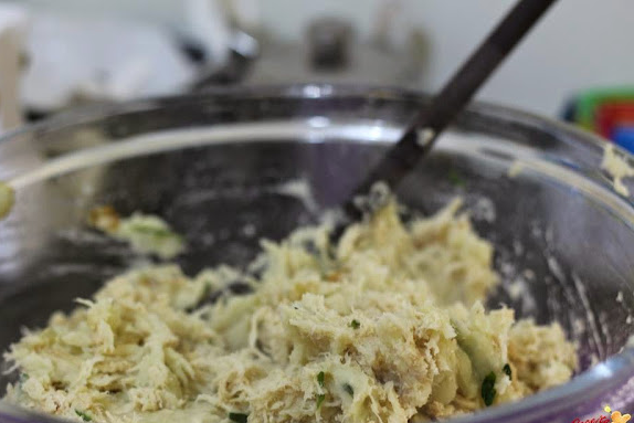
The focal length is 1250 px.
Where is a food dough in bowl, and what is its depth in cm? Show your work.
Position in the image: (297, 338)
Opposite edges: (14, 365), (558, 325)
Apparent size = sqrt((558 - 14)^2 + (365 - 325)^2) = 545 px
Physical size: about 16.5 cm
Depth = focal length * physical size / apparent size = 1250 * 16.5 / 545 = 37.8 cm
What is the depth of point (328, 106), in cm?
47.2
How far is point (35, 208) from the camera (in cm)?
45.0
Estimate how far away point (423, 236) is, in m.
0.46
